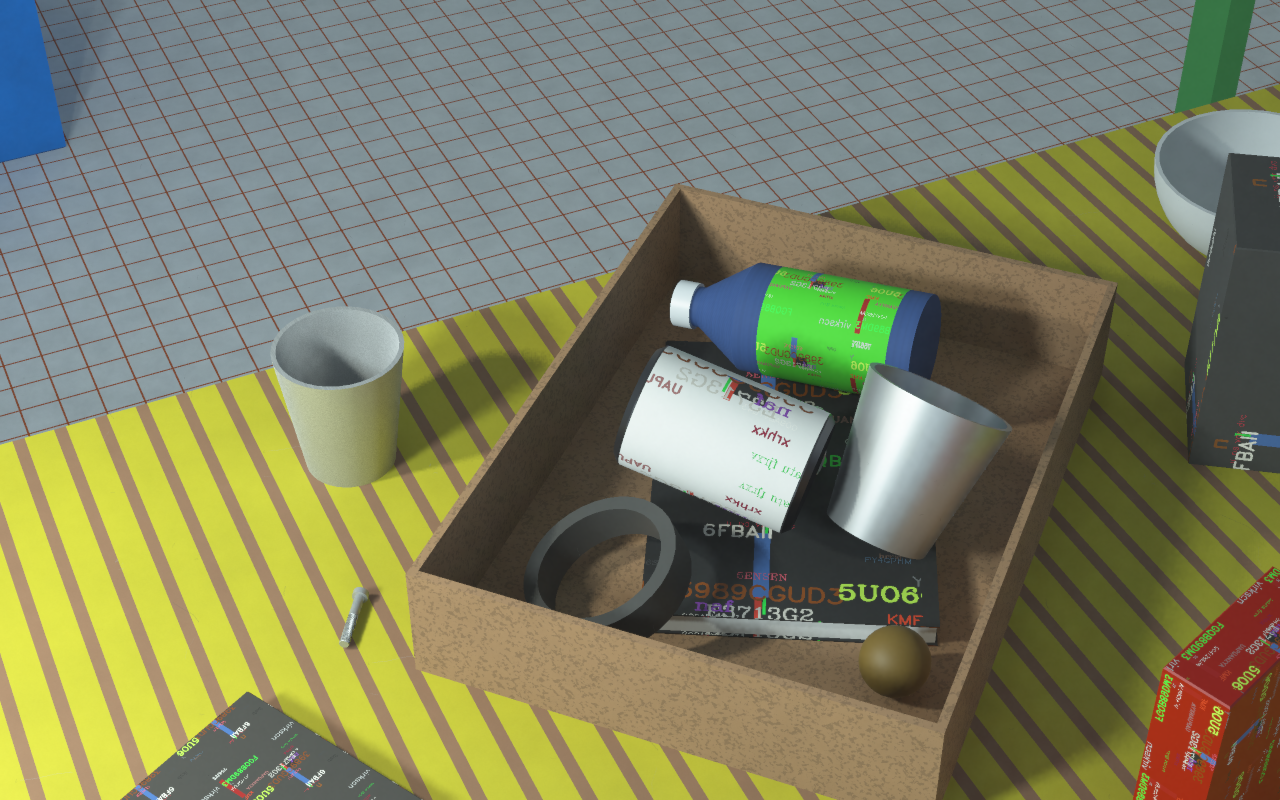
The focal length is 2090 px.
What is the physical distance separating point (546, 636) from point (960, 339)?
1.368ft

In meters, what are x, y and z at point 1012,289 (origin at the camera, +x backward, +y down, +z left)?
(-1.351, -0.071, -0.240)

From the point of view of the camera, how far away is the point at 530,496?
1272 mm

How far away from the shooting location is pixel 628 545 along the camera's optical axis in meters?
1.25

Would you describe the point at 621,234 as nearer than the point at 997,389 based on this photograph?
No

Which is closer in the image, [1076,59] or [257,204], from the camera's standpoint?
[257,204]

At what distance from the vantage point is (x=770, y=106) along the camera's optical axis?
3026 millimetres

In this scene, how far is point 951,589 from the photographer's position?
121.8 cm

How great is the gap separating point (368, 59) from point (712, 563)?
2060 mm

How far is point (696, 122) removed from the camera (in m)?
3.00

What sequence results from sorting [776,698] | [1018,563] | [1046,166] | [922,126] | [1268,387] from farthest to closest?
[922,126], [1046,166], [1268,387], [1018,563], [776,698]

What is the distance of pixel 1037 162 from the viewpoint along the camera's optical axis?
1.56 meters

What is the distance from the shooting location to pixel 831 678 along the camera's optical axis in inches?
45.90

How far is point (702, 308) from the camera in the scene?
4.356 feet

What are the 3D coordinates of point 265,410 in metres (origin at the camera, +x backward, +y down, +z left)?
(-1.349, 0.007, 0.241)

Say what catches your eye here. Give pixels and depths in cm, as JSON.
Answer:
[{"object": "cup", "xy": [910, 460], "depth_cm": 115.6}]

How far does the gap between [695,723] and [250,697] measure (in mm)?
243

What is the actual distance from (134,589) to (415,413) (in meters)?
0.22
